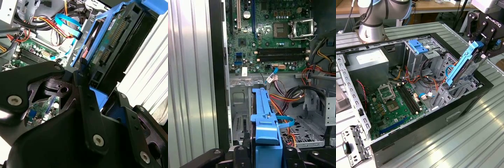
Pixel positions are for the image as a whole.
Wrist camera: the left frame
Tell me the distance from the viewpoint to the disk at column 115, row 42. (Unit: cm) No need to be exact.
11 cm

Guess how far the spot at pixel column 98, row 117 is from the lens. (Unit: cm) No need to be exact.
8 cm

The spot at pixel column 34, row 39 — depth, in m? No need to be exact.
0.39 m

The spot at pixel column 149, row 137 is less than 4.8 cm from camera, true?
No

